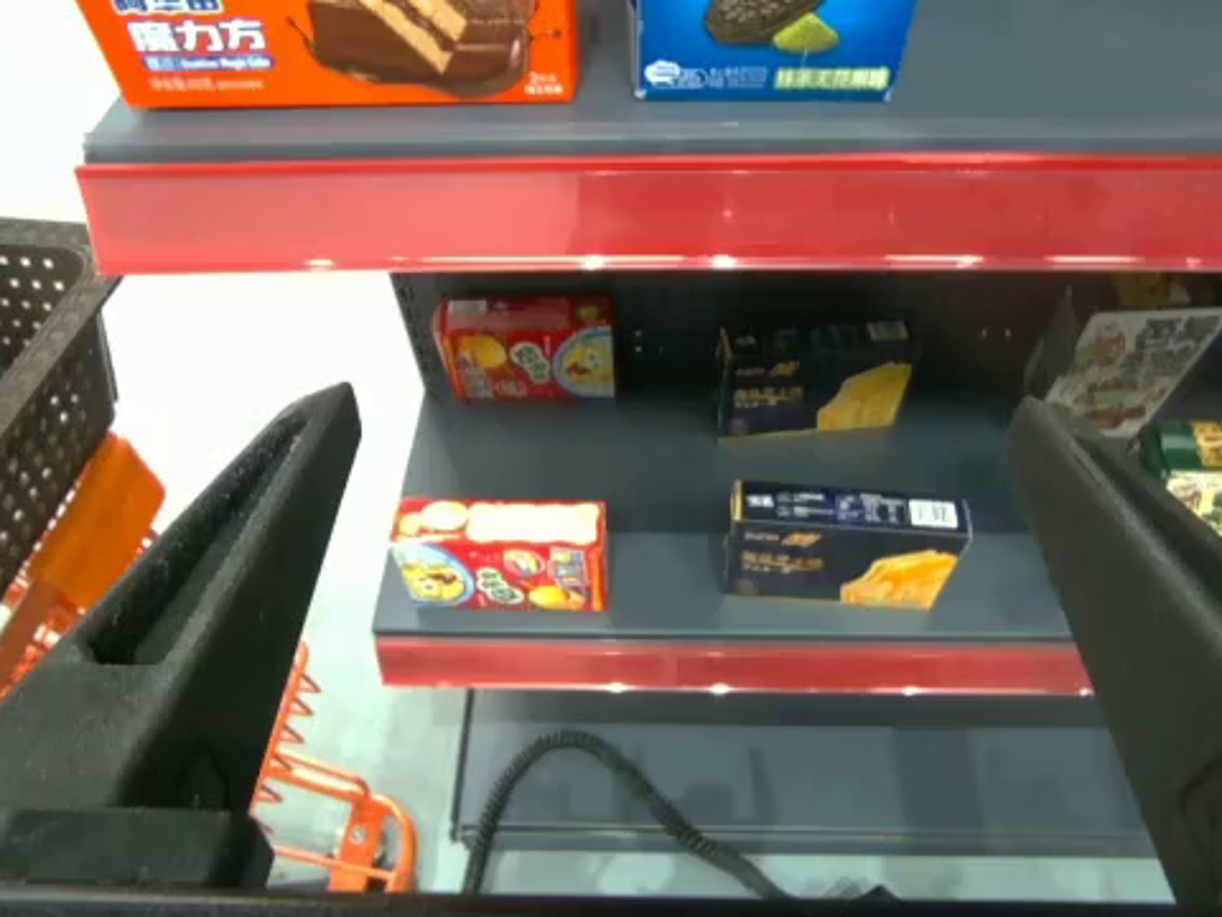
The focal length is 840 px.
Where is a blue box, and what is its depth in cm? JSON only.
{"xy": [815, 52], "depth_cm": 28.7}
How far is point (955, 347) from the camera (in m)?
0.735
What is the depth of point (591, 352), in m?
0.716
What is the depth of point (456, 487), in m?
0.712
